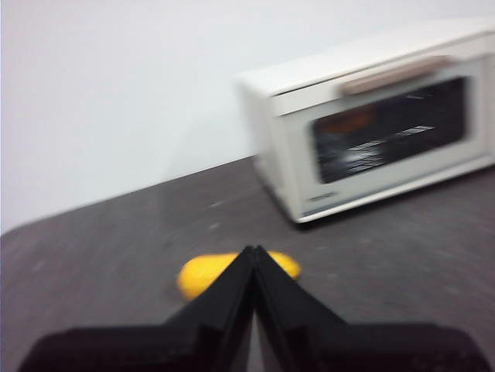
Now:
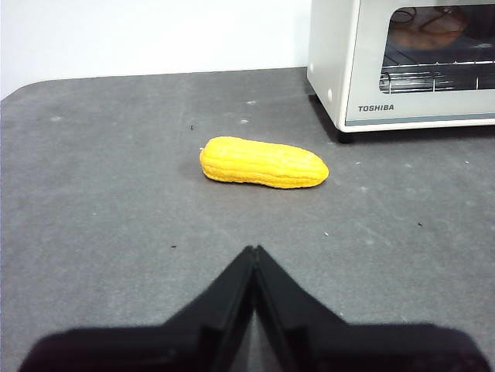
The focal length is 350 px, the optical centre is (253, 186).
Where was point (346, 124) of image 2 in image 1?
[302, 215]
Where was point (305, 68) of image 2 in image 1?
[259, 156]
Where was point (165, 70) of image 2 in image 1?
[133, 187]
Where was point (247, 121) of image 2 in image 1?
[216, 225]
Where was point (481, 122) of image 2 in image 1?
[415, 186]
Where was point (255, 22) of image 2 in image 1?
[205, 129]
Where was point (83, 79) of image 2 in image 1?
[57, 214]
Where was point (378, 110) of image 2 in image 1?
[324, 198]
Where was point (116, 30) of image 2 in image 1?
[81, 165]
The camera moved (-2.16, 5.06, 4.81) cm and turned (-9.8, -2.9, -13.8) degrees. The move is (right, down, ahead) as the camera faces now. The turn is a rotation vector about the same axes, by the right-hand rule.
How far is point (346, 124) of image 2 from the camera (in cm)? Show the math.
Match in image 1: (302, 215)
Lens distortion: small
Without the rotation = (302, 215) rotated by (9.8, 2.9, 13.8) degrees = (319, 169)
Disparity in y = 169 − 124 = 45 px
Pixels from centre = 169 − 186 = -17 px
Depth = (focal length × move down − pixels from centre × move ahead) / disparity = (350 × 5.06 − (-17) × 4.81) / 45 = (1771 − (-81.77)) / 45 = 1852.77 / 45 = 41.2 cm
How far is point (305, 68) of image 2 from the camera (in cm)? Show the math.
Match in image 1: (259, 156)
Lens distortion: small
Without the rotation = (259, 156) rotated by (9.8, 2.9, 13.8) degrees = (292, 99)
Disparity in y = 99 − 68 = 31 px
Pixels from centre = 99 − 186 = -87 px
Depth = (focal length × move down − pixels from centre × move ahead) / disparity = (350 × 5.06 − (-87) × 4.81) / 31 = (1771 − (-418.47)) / 31 = 2189.47 / 31 = 70.6 cm
